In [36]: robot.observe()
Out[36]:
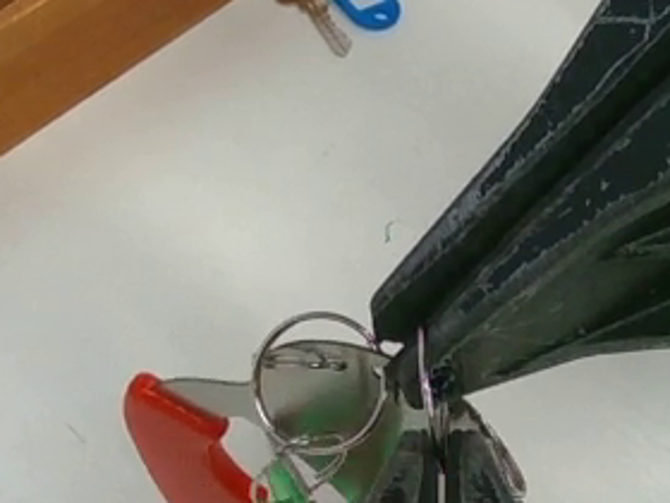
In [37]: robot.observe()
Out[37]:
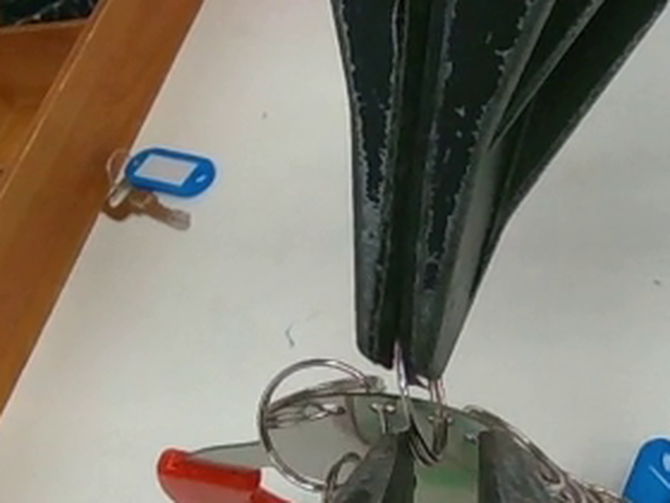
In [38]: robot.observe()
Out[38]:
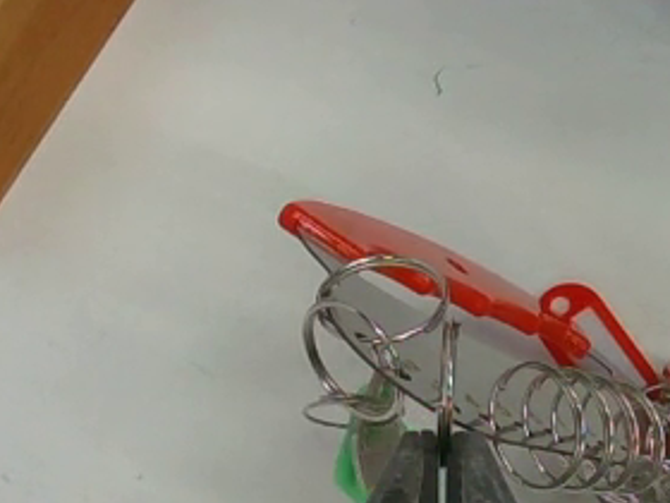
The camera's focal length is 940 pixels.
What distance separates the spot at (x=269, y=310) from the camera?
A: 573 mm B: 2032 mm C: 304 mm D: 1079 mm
C: 304 mm
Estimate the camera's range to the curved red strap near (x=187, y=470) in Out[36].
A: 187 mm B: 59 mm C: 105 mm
A: 187 mm
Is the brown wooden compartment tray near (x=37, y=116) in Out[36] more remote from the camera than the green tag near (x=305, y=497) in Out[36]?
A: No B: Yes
B: Yes
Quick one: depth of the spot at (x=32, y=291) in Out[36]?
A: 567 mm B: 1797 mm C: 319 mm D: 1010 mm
C: 319 mm
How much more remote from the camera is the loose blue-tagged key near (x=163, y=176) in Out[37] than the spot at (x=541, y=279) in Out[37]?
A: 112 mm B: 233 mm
A: 112 mm
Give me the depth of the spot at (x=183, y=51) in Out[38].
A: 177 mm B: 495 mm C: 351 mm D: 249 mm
C: 351 mm
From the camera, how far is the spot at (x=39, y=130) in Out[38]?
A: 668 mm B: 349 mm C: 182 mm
B: 349 mm
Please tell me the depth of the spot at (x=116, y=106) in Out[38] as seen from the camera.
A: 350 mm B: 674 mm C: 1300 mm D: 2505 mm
A: 350 mm
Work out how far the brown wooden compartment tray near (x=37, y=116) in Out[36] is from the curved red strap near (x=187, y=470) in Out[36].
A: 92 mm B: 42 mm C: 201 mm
C: 201 mm
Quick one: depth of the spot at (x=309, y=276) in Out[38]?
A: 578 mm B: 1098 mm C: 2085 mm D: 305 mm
D: 305 mm
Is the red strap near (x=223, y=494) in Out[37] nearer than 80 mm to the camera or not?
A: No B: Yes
A: No
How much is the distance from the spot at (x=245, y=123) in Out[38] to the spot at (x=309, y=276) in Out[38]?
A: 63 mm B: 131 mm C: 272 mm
A: 63 mm
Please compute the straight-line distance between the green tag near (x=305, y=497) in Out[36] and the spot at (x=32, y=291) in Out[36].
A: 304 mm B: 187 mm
B: 187 mm
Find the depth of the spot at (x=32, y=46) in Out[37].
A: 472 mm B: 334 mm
A: 472 mm
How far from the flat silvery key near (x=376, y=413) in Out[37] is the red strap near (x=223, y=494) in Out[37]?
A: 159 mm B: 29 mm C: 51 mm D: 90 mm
C: 51 mm
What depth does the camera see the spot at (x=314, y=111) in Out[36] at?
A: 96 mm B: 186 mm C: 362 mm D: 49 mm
C: 362 mm
